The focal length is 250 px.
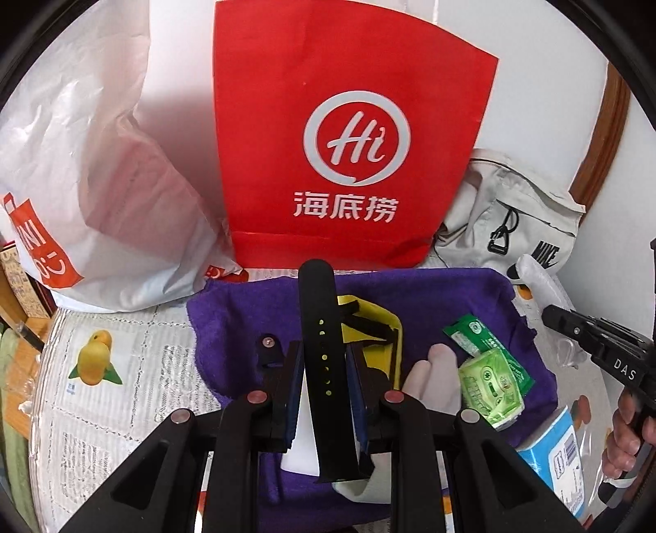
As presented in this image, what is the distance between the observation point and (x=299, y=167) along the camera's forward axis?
189 millimetres

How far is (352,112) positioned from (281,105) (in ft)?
0.171

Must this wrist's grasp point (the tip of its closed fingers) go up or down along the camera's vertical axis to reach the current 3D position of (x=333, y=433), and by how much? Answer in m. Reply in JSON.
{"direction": "down", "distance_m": 0.030}

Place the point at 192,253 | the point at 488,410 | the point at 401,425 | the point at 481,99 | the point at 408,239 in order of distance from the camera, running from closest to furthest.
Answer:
the point at 401,425 < the point at 481,99 < the point at 488,410 < the point at 192,253 < the point at 408,239

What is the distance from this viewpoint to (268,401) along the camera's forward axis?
7.5 centimetres

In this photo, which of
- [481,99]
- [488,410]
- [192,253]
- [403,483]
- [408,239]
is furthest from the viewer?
[408,239]

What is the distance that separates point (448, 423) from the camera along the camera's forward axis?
0.221 feet

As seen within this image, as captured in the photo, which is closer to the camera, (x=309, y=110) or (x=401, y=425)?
(x=401, y=425)

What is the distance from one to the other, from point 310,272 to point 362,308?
8.5 centimetres

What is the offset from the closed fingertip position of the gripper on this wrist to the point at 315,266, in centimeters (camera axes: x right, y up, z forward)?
(-0.5, 4.6, 1.9)

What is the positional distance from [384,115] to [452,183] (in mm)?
98

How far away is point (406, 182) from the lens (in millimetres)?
204

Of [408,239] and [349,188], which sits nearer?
[349,188]

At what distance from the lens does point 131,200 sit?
5.33 inches

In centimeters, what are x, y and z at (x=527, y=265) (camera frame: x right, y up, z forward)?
(16.3, 1.5, 15.2)

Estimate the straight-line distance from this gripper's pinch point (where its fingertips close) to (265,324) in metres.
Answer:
0.106

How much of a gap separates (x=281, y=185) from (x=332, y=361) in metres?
0.153

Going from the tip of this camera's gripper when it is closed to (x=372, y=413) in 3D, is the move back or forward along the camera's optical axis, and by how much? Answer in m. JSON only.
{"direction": "back", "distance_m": 0.059}

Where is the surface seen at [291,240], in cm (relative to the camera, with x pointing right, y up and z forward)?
(-3.3, 4.5, 25.0)

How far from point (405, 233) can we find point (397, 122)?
0.120 m

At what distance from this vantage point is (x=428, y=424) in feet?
0.204

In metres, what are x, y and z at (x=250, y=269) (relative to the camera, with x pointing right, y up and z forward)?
(-0.084, 0.018, 0.280)

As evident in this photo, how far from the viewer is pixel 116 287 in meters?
0.166

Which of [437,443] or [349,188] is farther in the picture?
[349,188]

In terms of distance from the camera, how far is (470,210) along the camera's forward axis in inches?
10.44

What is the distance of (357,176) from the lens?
0.197 meters

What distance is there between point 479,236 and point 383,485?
294 mm
